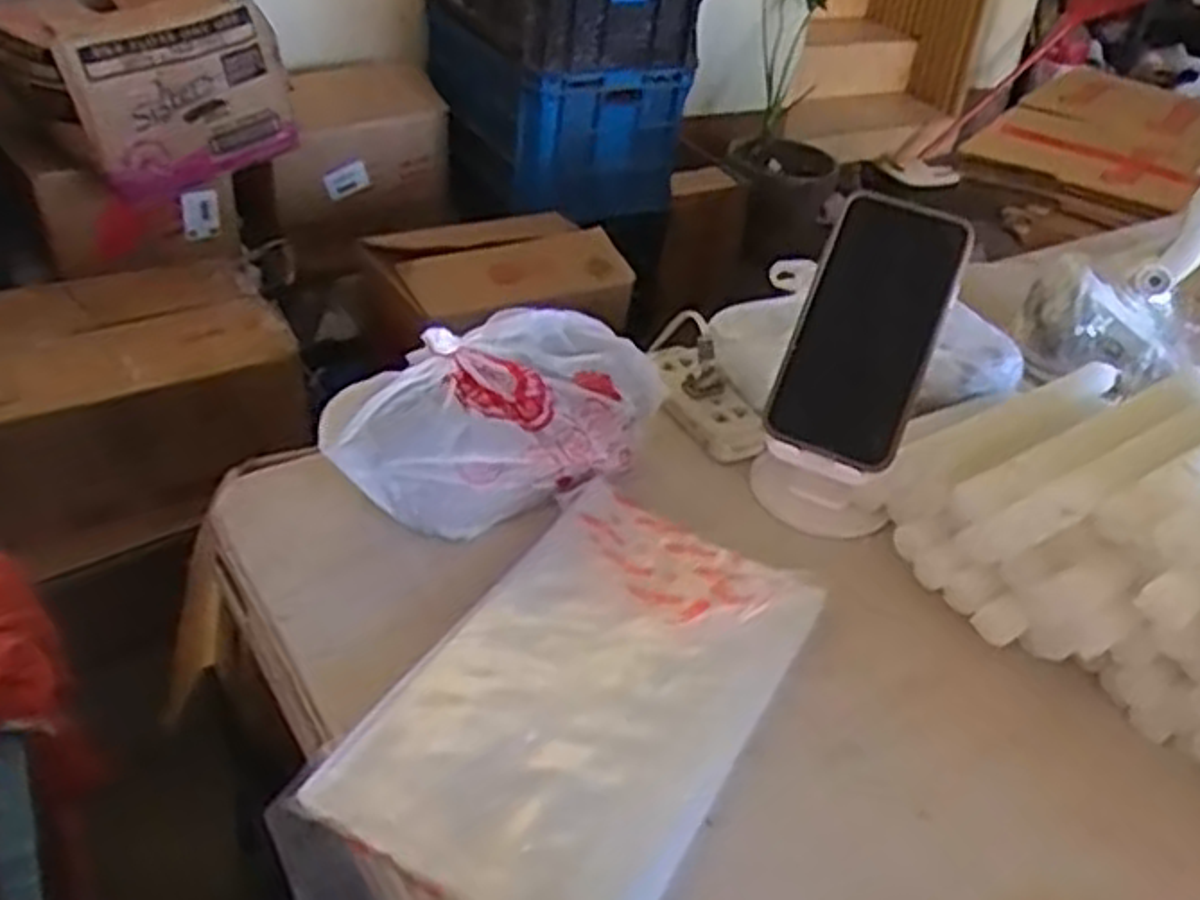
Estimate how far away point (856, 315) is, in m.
0.62
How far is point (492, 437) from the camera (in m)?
0.59
